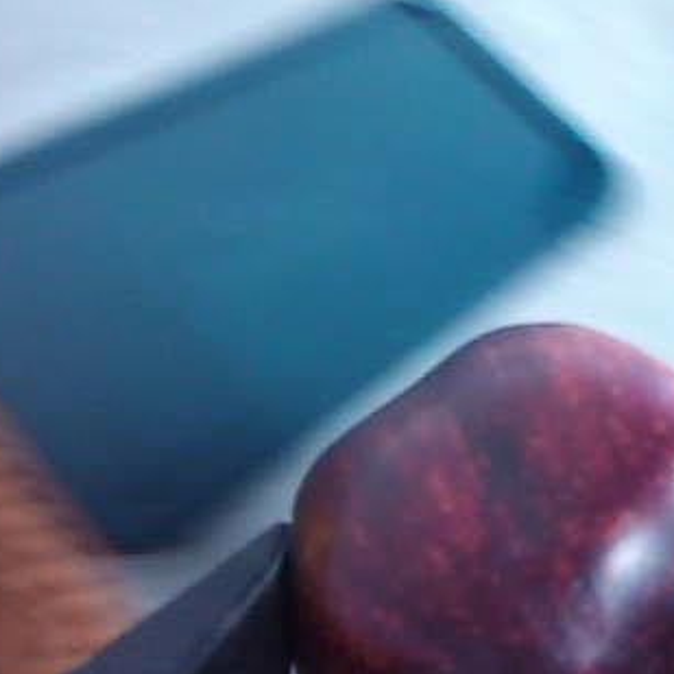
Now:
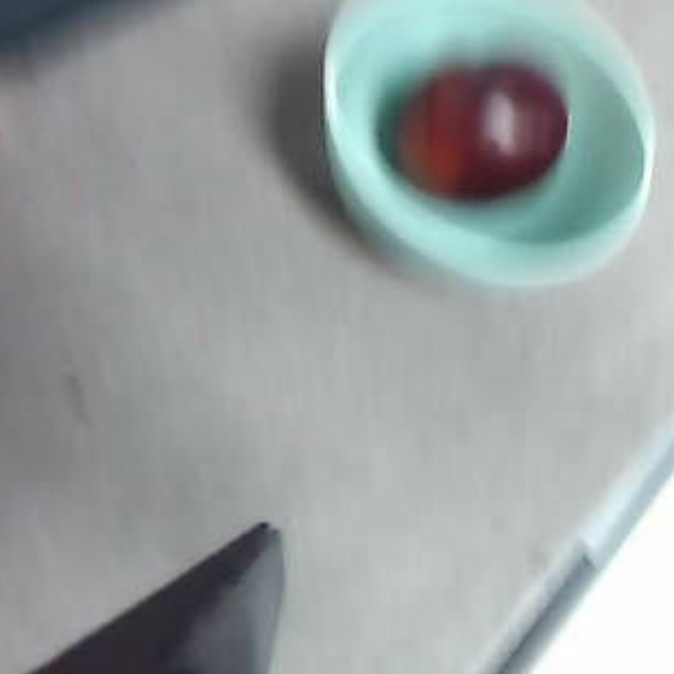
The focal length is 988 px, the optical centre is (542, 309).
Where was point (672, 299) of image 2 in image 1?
out of view
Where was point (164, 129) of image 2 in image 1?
hidden
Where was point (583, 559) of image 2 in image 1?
out of view
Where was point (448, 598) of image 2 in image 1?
out of view
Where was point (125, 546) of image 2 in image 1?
out of view
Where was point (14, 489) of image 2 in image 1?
out of view
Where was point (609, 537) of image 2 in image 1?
out of view
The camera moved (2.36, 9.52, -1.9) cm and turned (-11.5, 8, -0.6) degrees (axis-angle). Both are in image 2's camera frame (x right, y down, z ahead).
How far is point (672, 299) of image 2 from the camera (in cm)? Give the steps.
Match in image 1: out of view, so can't triangulate
Estimated depth ≈ 41.3 cm
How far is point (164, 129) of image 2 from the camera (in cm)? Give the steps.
Match in image 1: hidden, so can't triangulate
Estimated depth ≈ 34.8 cm
